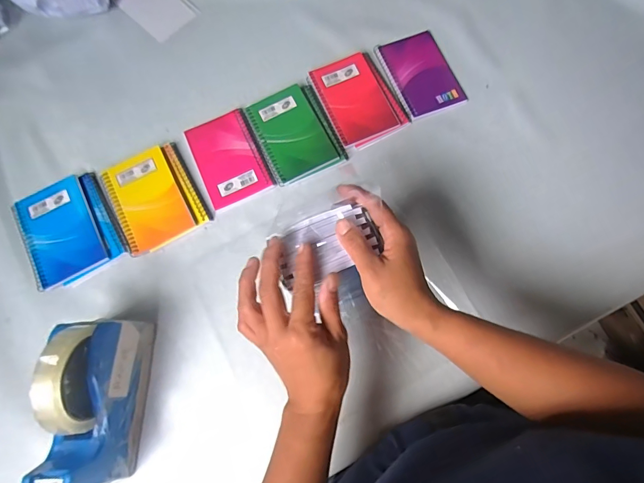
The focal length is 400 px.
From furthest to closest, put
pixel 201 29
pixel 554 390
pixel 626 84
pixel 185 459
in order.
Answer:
1. pixel 201 29
2. pixel 626 84
3. pixel 185 459
4. pixel 554 390

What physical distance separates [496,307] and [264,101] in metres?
0.405

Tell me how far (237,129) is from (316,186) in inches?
5.44

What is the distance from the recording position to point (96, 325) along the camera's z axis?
42.7cm

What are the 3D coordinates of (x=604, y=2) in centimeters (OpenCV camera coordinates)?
(41.1, -34.8, 55.1)

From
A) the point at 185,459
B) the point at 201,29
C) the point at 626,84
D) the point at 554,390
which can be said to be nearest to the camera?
the point at 554,390

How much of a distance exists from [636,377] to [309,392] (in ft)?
0.806

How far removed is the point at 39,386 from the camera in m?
0.369

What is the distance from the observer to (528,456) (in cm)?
23.2

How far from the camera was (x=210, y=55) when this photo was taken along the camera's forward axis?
2.005 feet

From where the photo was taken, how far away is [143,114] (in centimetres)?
59.3

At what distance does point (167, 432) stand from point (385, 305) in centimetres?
29.7

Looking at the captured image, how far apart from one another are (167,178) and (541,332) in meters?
0.486

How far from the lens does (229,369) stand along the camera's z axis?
468 millimetres

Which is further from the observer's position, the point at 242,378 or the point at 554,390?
the point at 242,378

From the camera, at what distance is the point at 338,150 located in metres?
0.530

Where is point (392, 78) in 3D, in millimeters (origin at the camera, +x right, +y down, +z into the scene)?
(99, -226, 553)

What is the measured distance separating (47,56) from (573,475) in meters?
0.805

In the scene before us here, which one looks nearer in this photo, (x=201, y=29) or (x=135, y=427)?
(x=135, y=427)

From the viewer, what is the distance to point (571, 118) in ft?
1.687

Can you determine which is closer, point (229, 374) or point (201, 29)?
point (229, 374)

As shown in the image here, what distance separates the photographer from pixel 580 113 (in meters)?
0.513

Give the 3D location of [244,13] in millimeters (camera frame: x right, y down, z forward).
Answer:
(-115, -346, 628)
